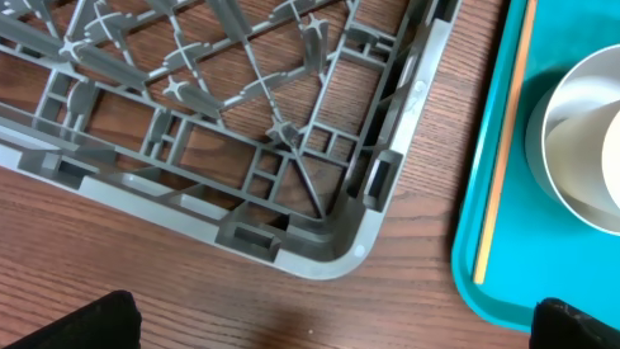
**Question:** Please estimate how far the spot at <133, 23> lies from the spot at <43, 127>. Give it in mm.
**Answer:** 92 millimeters

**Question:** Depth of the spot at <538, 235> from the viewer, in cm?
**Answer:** 29.0 centimeters

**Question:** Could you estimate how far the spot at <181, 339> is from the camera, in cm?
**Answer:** 29.9 centimeters

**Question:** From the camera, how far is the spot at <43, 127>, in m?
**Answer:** 0.284 meters

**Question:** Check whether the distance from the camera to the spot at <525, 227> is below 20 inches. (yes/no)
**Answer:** yes

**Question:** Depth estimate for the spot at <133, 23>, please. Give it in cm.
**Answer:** 27.6 centimeters

